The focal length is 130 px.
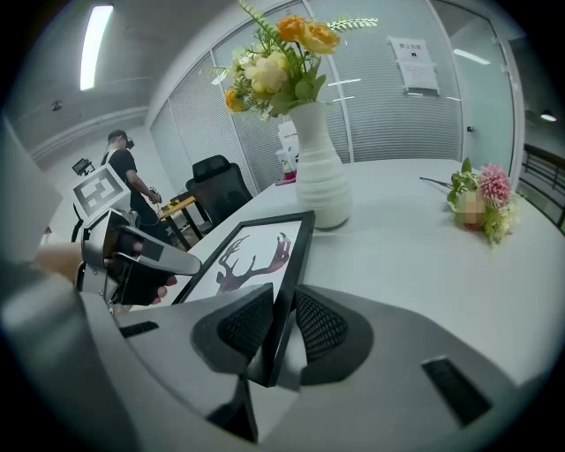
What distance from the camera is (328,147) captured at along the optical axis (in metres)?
0.173

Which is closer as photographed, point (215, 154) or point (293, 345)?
point (293, 345)

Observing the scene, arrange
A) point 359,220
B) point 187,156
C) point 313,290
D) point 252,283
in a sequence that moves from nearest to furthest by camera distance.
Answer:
point 313,290 < point 252,283 < point 359,220 < point 187,156

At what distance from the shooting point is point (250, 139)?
124.2 cm

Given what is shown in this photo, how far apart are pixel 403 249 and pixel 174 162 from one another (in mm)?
2995

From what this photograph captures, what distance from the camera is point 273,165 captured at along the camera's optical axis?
52.06 inches

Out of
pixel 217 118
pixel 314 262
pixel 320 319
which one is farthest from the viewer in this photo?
pixel 217 118

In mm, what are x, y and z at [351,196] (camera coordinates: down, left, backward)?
(-45, -115, -210)

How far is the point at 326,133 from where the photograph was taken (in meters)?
0.166

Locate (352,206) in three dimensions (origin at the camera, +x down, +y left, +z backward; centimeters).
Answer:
(-3.7, -15.0, -27.3)

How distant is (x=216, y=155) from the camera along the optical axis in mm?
1069

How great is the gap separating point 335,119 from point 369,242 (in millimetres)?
1118

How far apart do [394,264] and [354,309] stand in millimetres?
121

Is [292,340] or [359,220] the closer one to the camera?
[292,340]

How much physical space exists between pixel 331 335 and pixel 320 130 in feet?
0.718

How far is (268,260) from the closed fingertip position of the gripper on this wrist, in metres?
0.042

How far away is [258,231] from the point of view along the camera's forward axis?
19.8 cm

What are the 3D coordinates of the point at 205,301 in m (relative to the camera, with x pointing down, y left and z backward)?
(0.050, 0.050, -0.070)

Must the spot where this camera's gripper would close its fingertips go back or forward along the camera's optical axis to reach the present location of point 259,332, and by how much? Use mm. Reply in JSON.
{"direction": "back", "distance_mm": 25}

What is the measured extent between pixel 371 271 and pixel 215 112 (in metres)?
1.896

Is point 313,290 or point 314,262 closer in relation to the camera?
point 313,290

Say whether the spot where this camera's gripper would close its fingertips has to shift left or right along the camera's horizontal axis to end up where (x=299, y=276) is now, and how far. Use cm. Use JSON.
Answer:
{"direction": "right", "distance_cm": 2.2}

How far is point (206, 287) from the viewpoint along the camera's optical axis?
143 millimetres

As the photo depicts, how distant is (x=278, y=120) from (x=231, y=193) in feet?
2.629

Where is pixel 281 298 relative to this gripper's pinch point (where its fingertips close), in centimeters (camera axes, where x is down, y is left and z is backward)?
(1.5, -0.4, -0.3)

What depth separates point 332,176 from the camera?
0.181m

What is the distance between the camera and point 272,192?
20.85 inches
